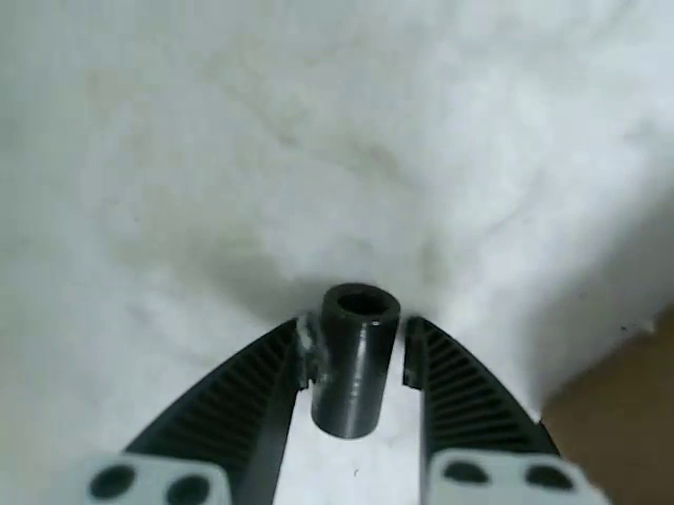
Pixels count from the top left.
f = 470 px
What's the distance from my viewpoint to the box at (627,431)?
11.4 centimeters
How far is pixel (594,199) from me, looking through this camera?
11.4 centimeters
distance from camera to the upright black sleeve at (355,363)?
11.6 centimeters
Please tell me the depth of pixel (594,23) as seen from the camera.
9.9 centimeters
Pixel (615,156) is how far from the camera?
11.0 centimeters
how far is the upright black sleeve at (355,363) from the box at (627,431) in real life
6.7 centimeters
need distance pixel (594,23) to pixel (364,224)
6.5 centimeters
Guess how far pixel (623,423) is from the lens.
11.7 centimeters
